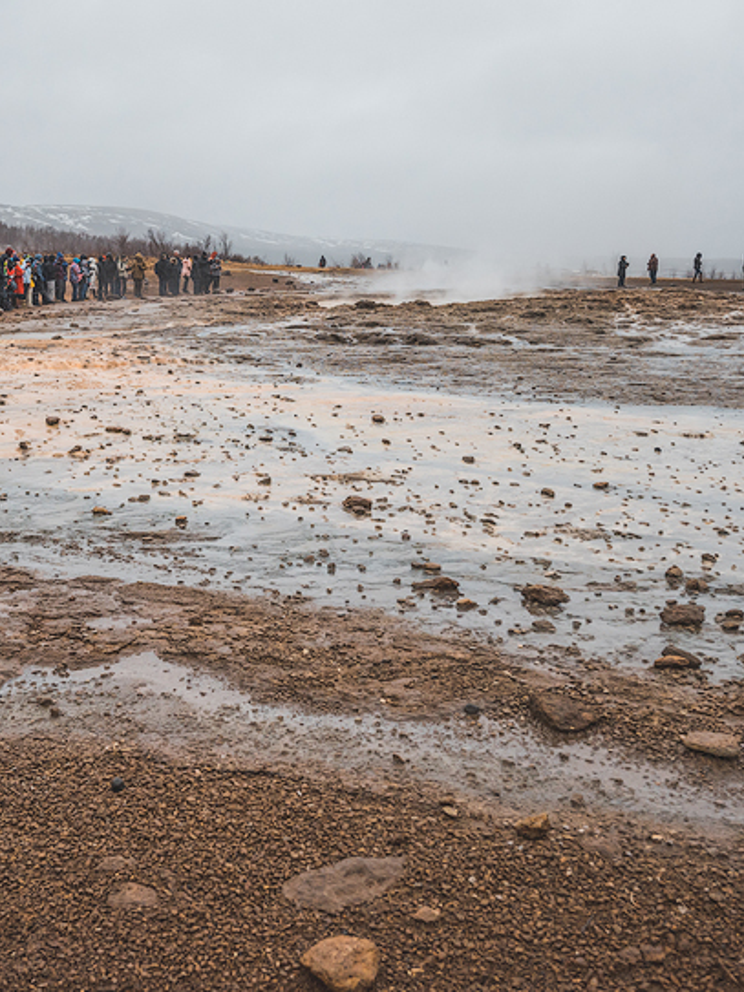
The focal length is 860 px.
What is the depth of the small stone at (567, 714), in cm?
383.6
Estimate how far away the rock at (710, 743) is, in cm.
358.4
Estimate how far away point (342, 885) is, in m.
2.791
